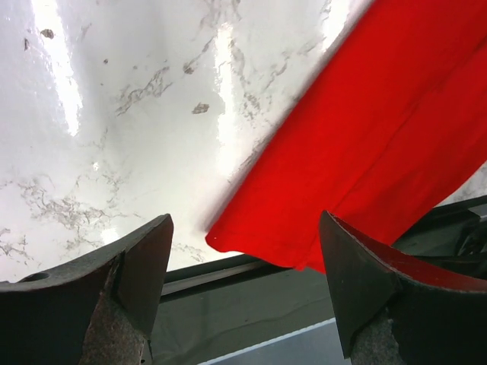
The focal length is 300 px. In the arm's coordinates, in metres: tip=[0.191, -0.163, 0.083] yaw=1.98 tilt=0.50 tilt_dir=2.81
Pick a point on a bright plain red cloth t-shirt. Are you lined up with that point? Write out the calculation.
Bright plain red cloth t-shirt: at (384, 134)
Where the gripper would land: (208, 160)
Offset right in the picture ≈ 0.149 m
Offset up in the picture ≈ 0.002 m
Picture right, in the arm's axes = (cos(yaw), sin(yaw)) = (cos(1.98), sin(1.98)) = (-0.398, 0.917)
Picture up, in the arm's axes = (-sin(yaw), cos(yaw)) = (-0.917, -0.398)
Move = offset right · picture right + offset up · picture up = 0.149 · (-0.398, 0.917) + 0.002 · (-0.917, -0.398) = (-0.061, 0.136) m
Target = tip + move = (0.191, -0.163) + (-0.061, 0.136) = (0.130, -0.027) m
Length of the move = √((-0.061)² + 0.136²) = 0.149 m
Lined up (within 0.02 m)? 0.149 ≥ 0.02, so no
